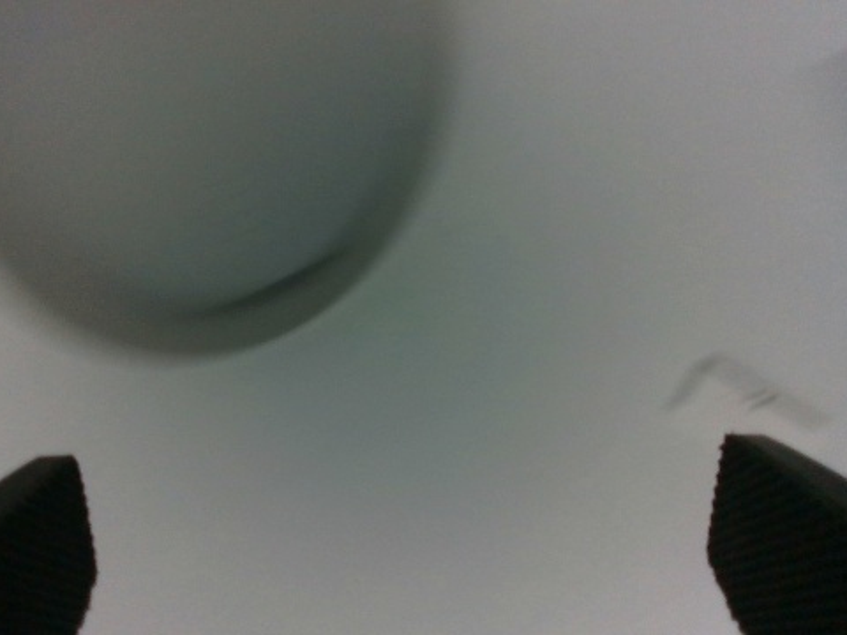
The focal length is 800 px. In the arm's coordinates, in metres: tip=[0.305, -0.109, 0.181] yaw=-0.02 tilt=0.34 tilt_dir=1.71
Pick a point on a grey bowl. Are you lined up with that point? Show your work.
Grey bowl: at (191, 168)
Going straight down, the gripper lands at: (417, 400)
Gap right in the picture ≈ -0.088 m
Gap up in the picture ≈ 0.090 m
Picture right, in the arm's axes = (cos(yaw), sin(yaw)) = (cos(-0.02), sin(-0.02)) = (1.000, -0.020)
Picture up, in the arm's axes = (-sin(yaw), cos(yaw)) = (0.020, 1.000)
Move = gap right × picture right + gap up × picture up = -0.088 × (1.000, -0.020) + 0.090 × (0.020, 1.000) = (-0.086, 0.092) m
New position = tip + move = (0.305, -0.109) + (-0.086, 0.092) = (0.219, -0.017) m
Distance to move = √((-0.086)² + 0.092²) = 0.126 m
Lined up (within 0.02 m)? 0.126 ≥ 0.02, so no
